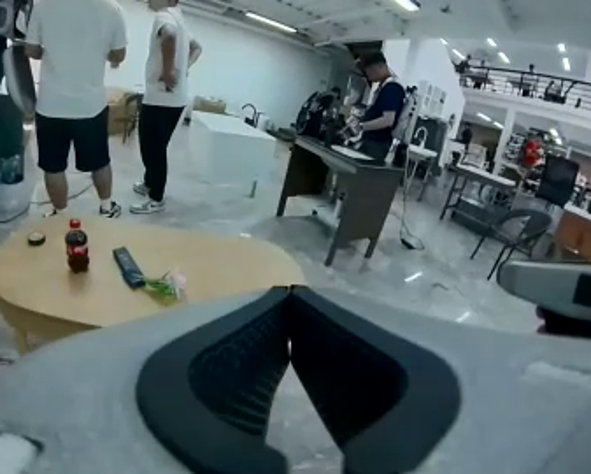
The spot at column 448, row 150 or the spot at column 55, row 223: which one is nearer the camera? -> The spot at column 55, row 223
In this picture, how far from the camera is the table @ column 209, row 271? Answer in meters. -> 0.88 meters
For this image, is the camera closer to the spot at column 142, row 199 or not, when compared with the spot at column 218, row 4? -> Yes
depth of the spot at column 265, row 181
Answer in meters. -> 3.18 meters
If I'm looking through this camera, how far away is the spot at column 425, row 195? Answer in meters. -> 4.30 meters
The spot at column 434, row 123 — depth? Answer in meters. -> 3.73 meters
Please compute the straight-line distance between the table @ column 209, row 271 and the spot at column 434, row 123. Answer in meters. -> 4.25 meters
